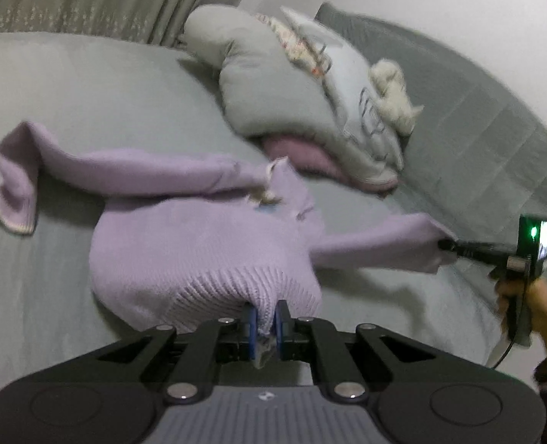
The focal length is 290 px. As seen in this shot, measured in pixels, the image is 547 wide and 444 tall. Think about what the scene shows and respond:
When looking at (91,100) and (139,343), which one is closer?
(139,343)

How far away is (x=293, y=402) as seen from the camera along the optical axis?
0.054 meters

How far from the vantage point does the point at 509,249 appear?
29.4 centimetres

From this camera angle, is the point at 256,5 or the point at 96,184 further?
the point at 256,5

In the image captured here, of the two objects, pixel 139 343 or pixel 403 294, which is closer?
pixel 139 343

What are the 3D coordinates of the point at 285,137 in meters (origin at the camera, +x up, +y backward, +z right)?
(0.209, -0.688, 0.030)

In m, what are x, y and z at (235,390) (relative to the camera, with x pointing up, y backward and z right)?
(-0.039, -0.058, -0.009)

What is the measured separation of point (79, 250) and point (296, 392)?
308 millimetres

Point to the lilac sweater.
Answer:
[196,243]

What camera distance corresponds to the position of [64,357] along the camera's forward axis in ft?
0.596

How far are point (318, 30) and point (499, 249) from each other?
900mm

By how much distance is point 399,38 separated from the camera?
1026 mm

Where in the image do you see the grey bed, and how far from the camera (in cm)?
(81, 101), 49.7 cm

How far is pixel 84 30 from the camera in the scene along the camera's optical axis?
4.578 ft

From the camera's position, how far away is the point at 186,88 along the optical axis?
823mm

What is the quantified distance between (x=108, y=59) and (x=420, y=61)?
119.6 cm

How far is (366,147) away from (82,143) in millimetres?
707

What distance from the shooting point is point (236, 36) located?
735 mm

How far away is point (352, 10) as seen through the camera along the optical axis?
4.222 feet
